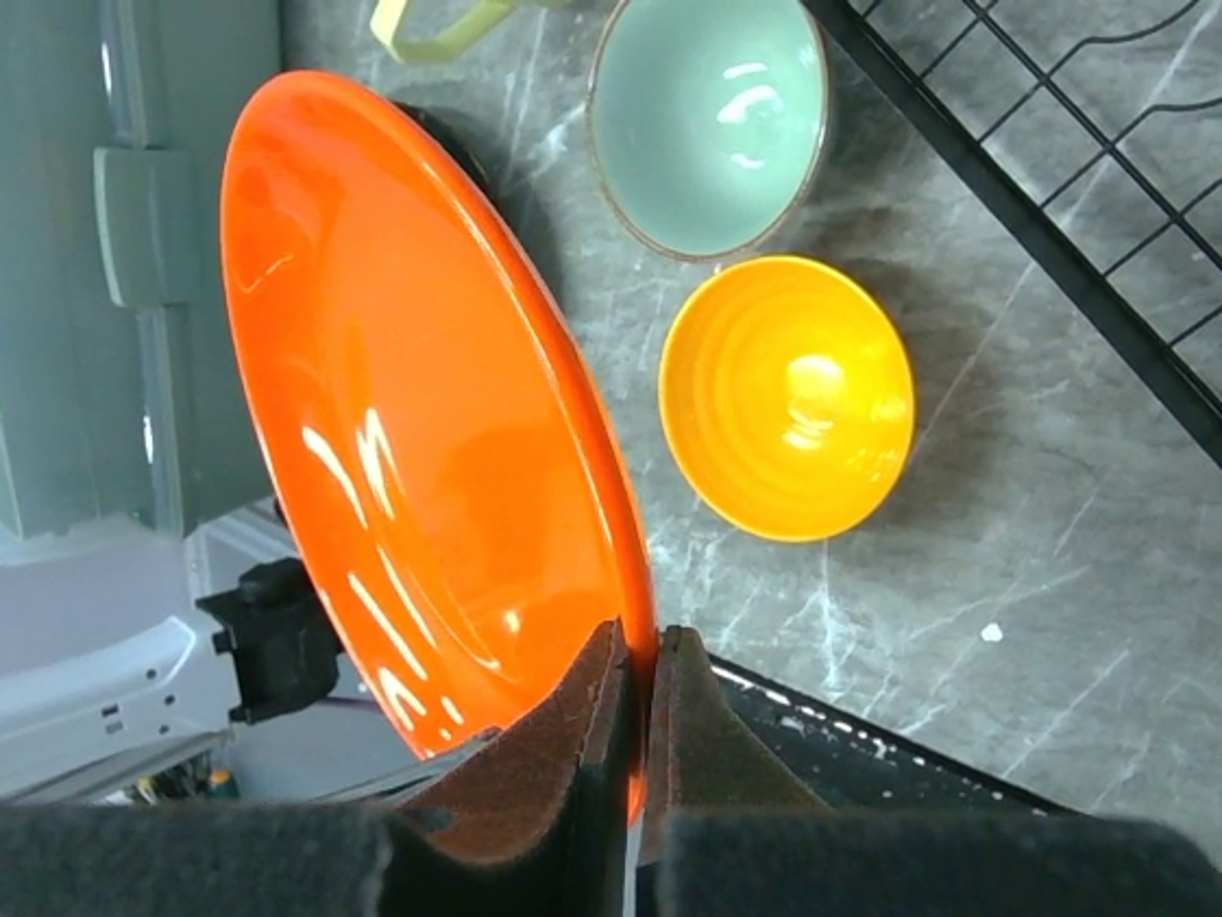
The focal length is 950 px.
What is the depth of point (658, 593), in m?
0.55
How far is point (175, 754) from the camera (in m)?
0.54
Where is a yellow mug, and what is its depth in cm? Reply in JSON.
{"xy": [421, 53], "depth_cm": 44.3}
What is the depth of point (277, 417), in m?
0.23
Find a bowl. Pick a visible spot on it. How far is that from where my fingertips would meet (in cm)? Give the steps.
Where the fingertips would meet: at (649, 637), depth: about 14.9 cm
Bowl: at (787, 375), depth: about 44.1 cm
Forward = object depth - fingertip depth = 44.1 - 14.9 = 29.2 cm
Right of the fingertips: about 5.3 cm
Down from the fingertips: about -8.5 cm
Straight-line distance = sqrt(forward^2 + right^2 + down^2) = sqrt(29.2^2 + 5.3^2 + (-8.5)^2) = 30.9 cm
